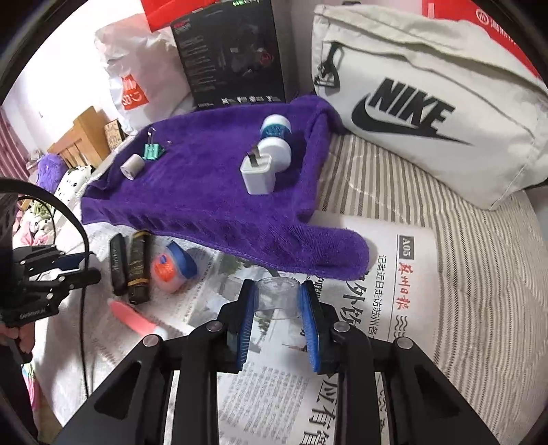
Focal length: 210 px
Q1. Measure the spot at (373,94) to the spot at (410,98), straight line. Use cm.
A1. Around 4.4 centimeters

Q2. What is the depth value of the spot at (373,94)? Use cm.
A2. Around 17.9 centimeters

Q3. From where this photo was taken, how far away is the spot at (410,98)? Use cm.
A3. Around 15.0 centimeters

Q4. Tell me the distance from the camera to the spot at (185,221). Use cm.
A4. Around 15.6 centimeters

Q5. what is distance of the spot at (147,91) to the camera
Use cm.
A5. Around 29.1 centimeters

